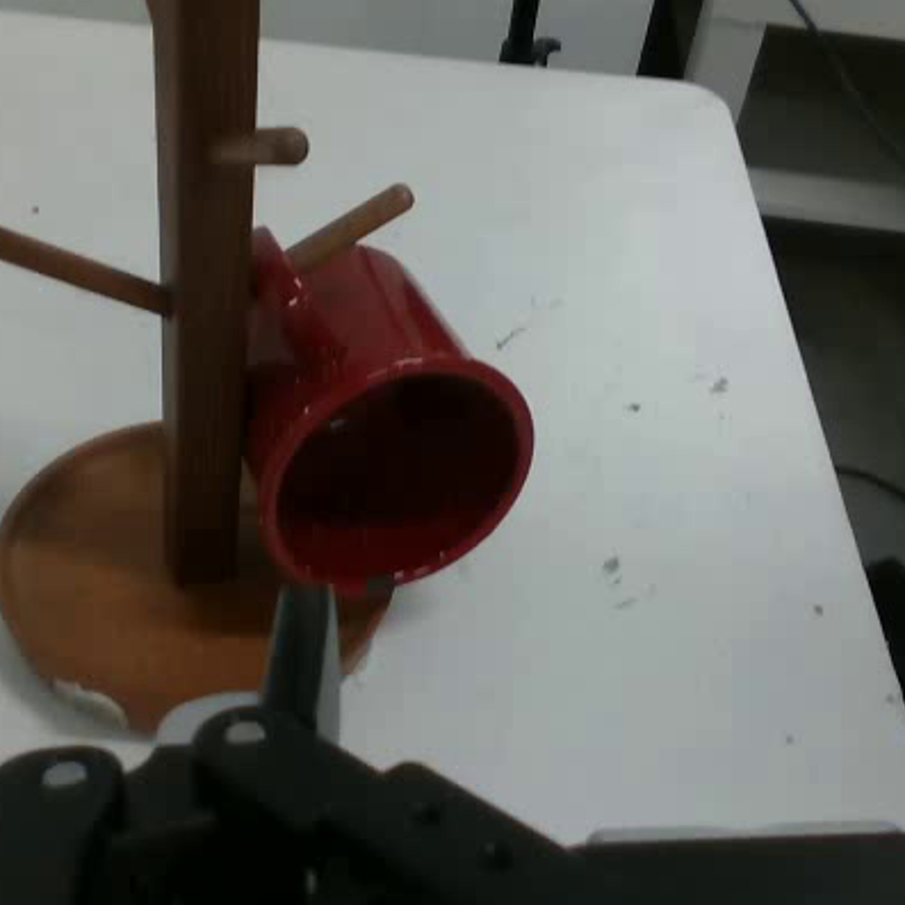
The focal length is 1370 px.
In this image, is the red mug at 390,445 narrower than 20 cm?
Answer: yep
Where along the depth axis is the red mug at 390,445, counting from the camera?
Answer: The camera is 52.4 cm from the red mug at 390,445.
